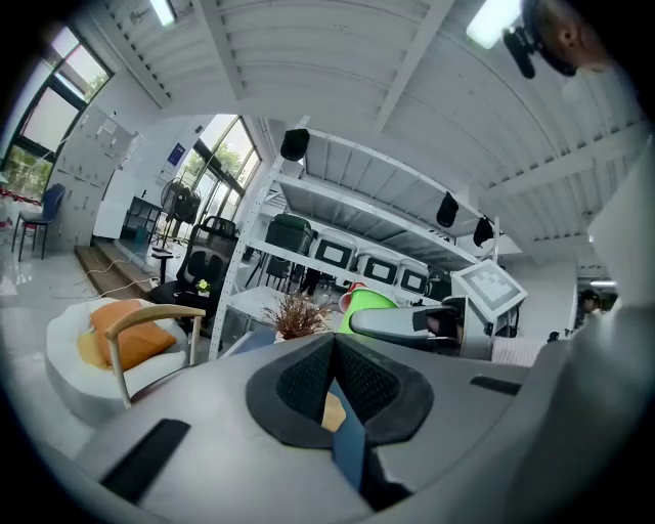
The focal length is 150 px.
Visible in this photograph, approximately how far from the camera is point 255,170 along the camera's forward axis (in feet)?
17.322

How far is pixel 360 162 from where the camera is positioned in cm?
106.0

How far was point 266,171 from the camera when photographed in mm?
5353

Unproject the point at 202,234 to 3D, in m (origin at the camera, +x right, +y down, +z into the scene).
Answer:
(-1.213, -0.231, 1.185)

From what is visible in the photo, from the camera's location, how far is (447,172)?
162.8cm

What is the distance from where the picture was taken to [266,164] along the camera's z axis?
5321 millimetres

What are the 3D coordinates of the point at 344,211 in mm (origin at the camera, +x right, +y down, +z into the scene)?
(90, -350, 1087)

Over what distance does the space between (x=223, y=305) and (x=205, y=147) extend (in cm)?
463.9

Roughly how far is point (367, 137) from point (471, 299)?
219.3 cm

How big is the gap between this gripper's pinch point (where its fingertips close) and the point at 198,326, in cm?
69.6

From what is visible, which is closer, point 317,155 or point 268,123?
point 317,155

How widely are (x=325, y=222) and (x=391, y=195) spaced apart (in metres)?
0.677

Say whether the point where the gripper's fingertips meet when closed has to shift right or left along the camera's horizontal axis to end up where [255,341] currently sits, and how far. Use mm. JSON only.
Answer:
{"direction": "left", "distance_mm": 296}

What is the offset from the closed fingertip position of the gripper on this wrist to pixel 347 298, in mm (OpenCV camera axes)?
(28, 37, 242)

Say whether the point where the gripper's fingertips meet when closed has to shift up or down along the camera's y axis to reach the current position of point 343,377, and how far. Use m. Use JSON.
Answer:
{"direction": "down", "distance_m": 0.031}

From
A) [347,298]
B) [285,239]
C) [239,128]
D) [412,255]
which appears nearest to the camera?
[347,298]

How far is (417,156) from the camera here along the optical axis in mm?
1598

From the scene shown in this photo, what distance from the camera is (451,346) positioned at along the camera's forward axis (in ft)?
0.375

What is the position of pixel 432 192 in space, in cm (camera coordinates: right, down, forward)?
(80.9, -53.8, 105.9)

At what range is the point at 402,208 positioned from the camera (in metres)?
1.481

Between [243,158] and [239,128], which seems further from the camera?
[243,158]

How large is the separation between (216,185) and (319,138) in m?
4.887

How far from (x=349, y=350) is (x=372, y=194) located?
1.596 m

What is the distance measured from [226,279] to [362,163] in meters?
1.229

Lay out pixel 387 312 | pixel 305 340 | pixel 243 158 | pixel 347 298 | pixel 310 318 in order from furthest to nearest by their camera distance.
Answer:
pixel 243 158 > pixel 310 318 > pixel 347 298 > pixel 387 312 > pixel 305 340

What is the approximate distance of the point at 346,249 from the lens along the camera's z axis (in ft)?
3.347

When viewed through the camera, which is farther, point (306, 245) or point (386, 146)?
point (386, 146)
